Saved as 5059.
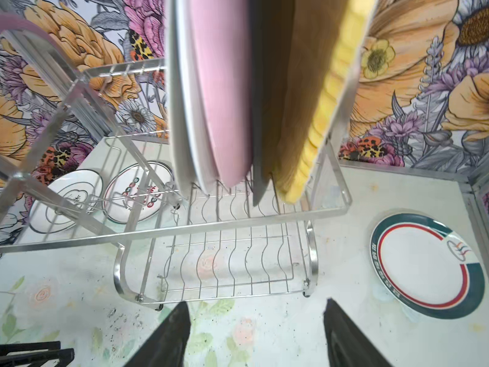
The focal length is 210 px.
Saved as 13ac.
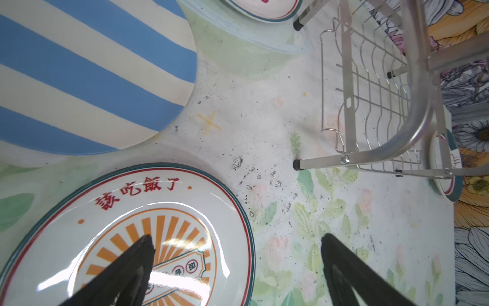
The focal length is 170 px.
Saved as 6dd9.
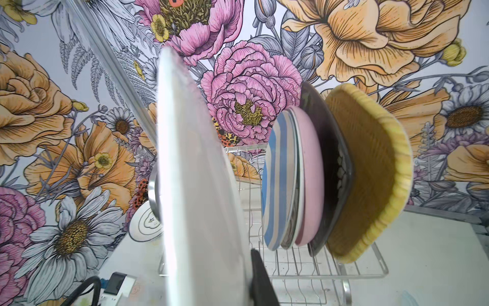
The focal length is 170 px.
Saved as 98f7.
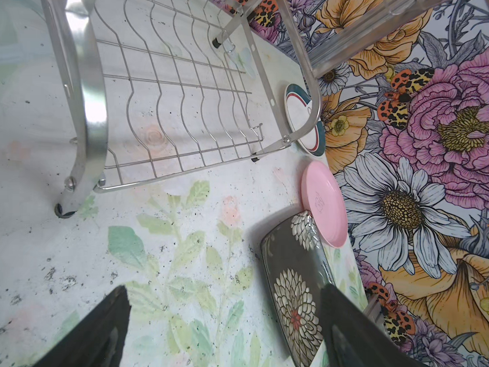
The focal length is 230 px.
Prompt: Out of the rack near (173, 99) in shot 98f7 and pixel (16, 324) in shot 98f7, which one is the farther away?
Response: The rack near (173, 99) in shot 98f7 is the more distant one.

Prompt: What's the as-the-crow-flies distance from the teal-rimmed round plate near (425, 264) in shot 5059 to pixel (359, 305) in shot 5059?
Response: I'd say 6.7 inches.

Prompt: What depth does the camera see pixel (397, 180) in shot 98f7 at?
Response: Its depth is about 26.6 inches.

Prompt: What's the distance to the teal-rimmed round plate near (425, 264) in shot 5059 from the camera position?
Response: Depth: 15.8 inches.

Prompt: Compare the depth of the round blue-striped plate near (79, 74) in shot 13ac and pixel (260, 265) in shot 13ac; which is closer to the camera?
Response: The round blue-striped plate near (79, 74) in shot 13ac is closest.

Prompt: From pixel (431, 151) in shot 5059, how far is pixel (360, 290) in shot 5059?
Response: That's roughly 15.5 inches.

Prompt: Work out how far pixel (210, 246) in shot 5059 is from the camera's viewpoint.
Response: The camera is 19.0 inches from pixel (210, 246) in shot 5059.

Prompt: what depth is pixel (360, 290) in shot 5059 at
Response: 15.5 inches, roughly.

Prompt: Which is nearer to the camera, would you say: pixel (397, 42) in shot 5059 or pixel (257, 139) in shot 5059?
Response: Looks like pixel (257, 139) in shot 5059.

